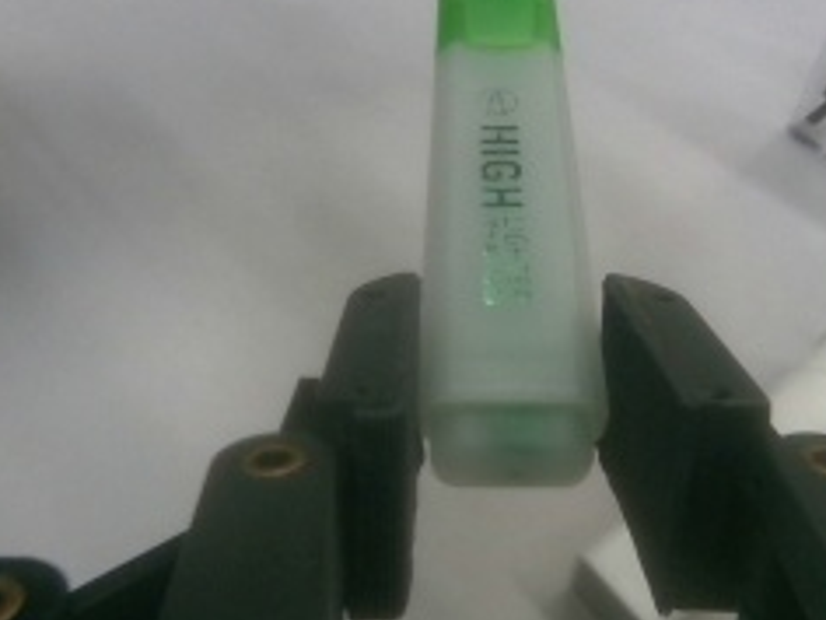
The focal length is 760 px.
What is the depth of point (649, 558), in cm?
8.0
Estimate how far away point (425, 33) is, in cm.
29.0
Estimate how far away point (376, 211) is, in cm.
22.7
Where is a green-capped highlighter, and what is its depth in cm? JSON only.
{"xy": [512, 376], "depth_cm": 8.1}
